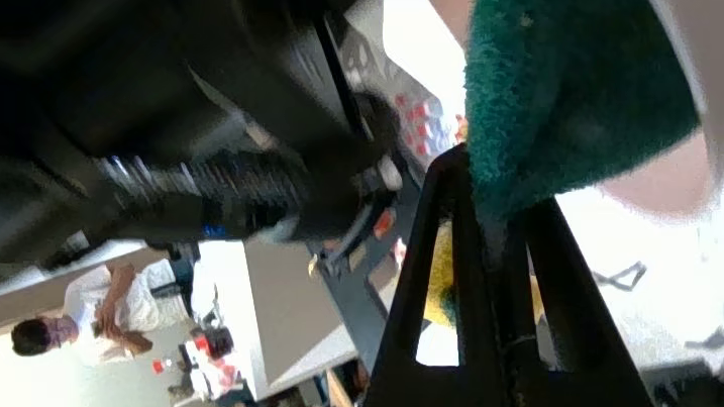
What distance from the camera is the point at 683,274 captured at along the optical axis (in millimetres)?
270

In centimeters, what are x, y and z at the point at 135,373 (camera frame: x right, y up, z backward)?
(-124.2, -93.8, -371.1)

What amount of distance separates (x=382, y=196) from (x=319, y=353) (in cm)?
126.6

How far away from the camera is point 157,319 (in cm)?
329.0

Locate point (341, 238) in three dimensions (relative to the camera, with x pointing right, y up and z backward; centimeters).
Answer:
(-1.7, -3.1, -57.6)

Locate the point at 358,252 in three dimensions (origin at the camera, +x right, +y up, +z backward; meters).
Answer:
(-0.002, -0.044, -0.583)

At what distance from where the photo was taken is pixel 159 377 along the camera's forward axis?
149.37 inches

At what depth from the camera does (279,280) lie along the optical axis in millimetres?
1609

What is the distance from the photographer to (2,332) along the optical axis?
332.2 centimetres

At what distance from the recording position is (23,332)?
10.503 ft

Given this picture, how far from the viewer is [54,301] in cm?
348.3

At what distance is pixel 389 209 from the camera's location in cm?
55.5

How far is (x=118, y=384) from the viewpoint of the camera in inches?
145.25
